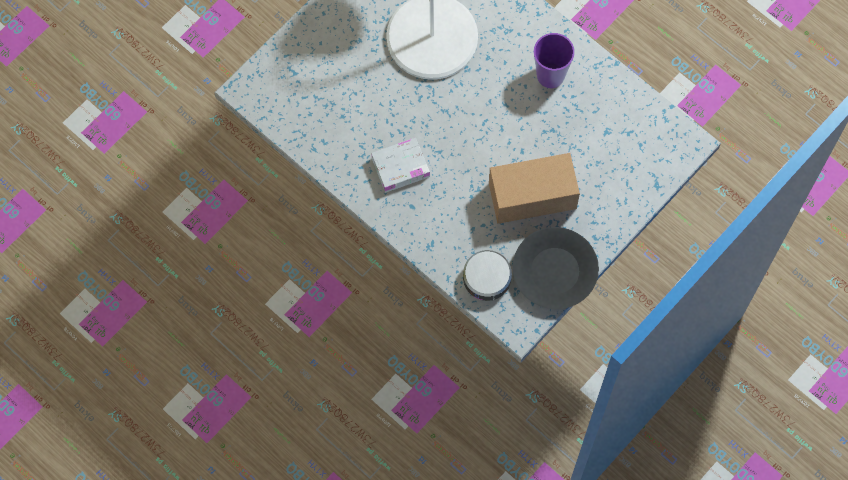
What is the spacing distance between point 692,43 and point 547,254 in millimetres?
1098

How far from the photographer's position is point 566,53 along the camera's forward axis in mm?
3431

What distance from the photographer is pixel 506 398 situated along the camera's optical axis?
403.6 cm

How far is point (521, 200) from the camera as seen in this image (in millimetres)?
3325

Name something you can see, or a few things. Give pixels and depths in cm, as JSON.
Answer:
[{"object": "plate", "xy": [555, 268], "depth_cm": 336.7}]

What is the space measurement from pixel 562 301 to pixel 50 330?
129.0 centimetres

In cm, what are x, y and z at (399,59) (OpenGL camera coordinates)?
(-4.5, 32.9, -348.1)

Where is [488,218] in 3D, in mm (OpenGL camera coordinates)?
(115, 38, -3402)

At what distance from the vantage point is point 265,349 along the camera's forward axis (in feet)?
13.368

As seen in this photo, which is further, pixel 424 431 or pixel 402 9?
pixel 424 431

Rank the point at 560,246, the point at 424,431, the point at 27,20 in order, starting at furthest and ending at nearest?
the point at 27,20, the point at 424,431, the point at 560,246

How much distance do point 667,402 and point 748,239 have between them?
3.366 ft

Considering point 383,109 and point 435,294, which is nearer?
point 383,109

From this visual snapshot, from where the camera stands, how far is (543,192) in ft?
10.923

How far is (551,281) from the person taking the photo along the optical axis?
335.9cm

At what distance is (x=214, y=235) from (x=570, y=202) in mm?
1069

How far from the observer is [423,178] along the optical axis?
342.2cm

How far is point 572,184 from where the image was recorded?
3.333m
